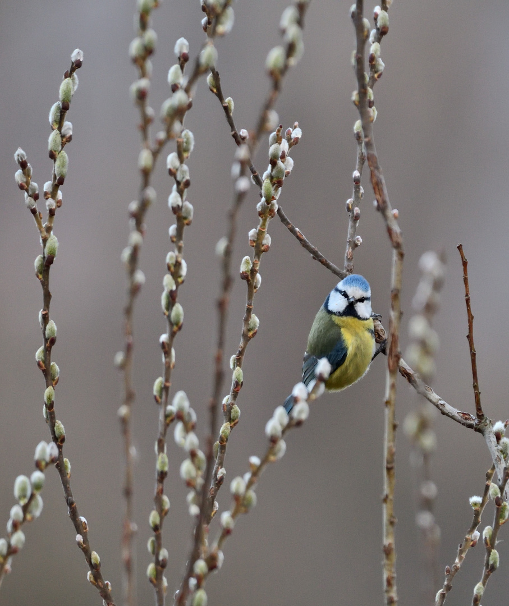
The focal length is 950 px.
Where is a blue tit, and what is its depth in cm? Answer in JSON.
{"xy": [341, 337], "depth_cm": 65.0}
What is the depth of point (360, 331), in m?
0.65
